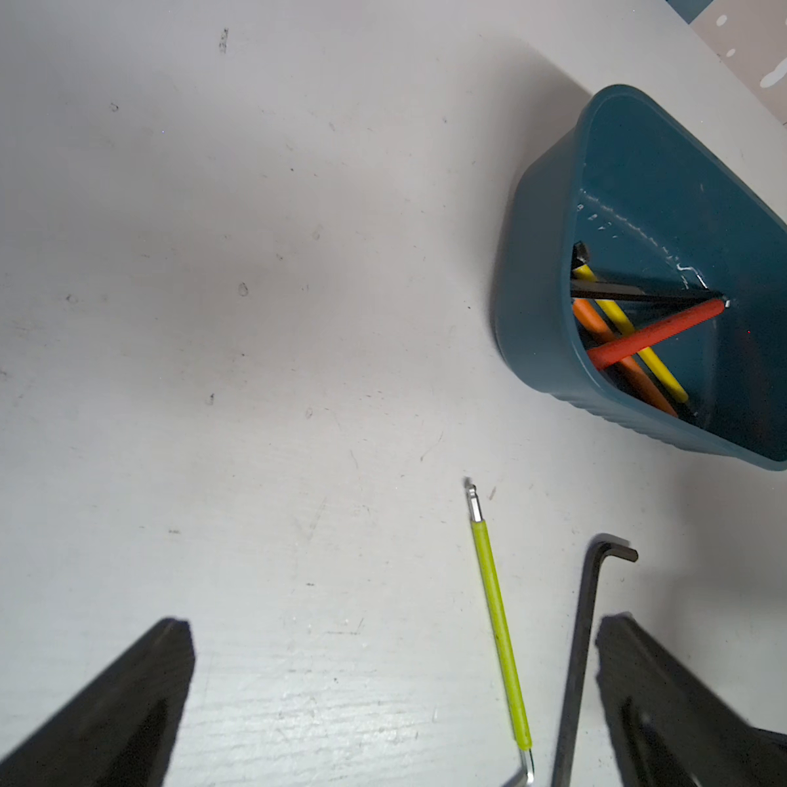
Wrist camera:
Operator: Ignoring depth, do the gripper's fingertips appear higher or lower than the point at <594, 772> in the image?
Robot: higher
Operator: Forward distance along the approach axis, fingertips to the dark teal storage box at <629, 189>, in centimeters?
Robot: around 24.9 centimeters
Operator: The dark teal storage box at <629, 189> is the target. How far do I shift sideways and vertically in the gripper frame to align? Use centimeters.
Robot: 15.3 centimeters right, 6.4 centimeters up
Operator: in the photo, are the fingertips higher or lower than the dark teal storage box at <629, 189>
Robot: lower
